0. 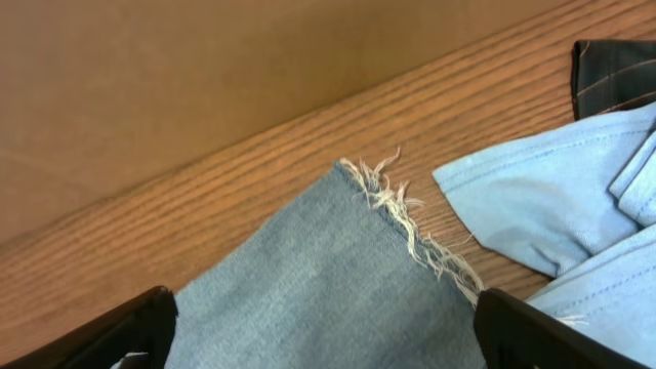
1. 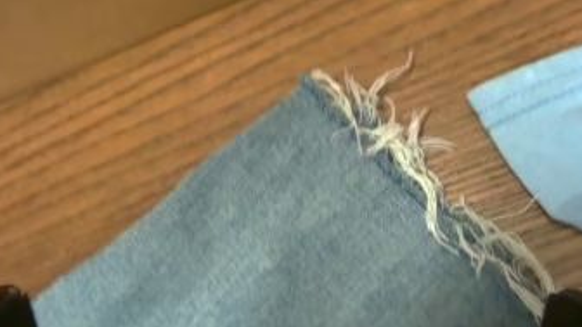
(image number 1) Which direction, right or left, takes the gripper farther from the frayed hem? Left.
